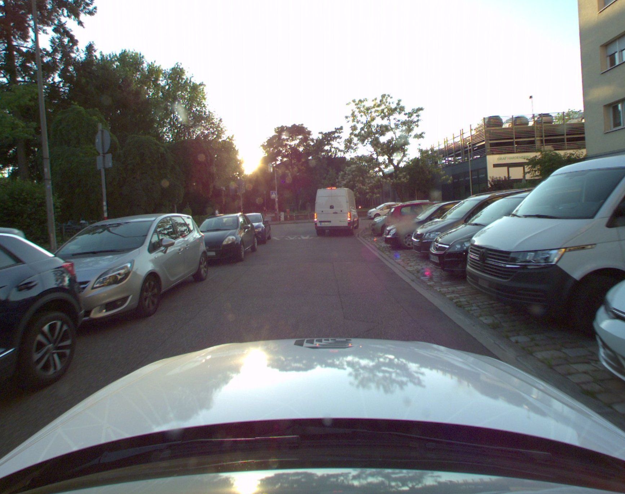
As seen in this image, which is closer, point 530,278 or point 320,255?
point 530,278

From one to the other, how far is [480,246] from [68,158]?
56.0ft

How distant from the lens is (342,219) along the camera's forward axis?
18.1 meters

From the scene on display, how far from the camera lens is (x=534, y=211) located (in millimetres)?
4704

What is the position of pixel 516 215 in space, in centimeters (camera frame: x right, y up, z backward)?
(290, 44, -491)

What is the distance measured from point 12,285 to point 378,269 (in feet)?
23.6

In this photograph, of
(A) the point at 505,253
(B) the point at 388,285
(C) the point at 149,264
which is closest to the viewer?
(A) the point at 505,253

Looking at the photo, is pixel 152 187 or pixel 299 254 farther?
pixel 152 187

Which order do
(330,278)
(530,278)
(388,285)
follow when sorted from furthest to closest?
(330,278), (388,285), (530,278)

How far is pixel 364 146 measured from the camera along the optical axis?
109 feet

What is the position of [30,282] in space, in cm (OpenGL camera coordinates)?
(-261, -31, -335)

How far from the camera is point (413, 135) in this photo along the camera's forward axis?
3274 centimetres

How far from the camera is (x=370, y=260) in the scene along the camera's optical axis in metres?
10.5

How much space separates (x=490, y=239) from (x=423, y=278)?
10.2 feet

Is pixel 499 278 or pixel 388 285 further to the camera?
pixel 388 285

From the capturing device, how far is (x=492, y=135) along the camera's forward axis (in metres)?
39.4

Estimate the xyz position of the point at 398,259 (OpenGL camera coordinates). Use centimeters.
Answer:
(252, -33, -1037)

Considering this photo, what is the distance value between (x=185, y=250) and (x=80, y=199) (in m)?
11.3

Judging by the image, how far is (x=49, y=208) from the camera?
10.2m

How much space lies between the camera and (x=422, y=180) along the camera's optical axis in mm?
45650

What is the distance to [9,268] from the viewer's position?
3.17 m

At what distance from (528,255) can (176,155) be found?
17984mm

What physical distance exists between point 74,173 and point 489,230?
54.3 ft
